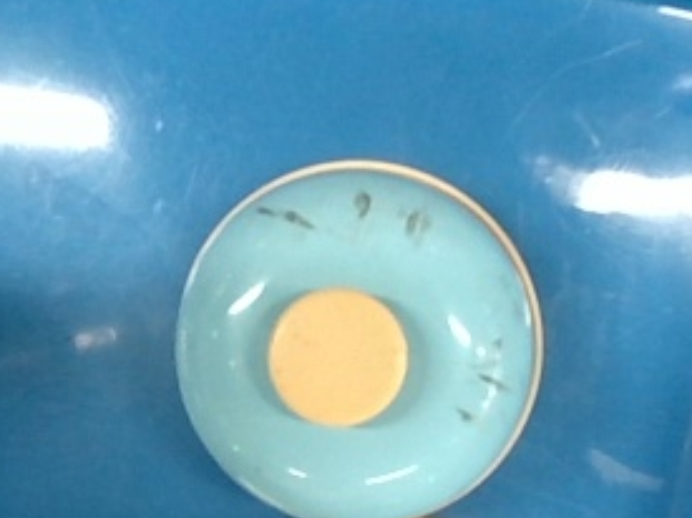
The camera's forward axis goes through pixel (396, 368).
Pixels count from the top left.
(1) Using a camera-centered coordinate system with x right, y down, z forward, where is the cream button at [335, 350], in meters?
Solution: -0.009, -0.003, 0.140
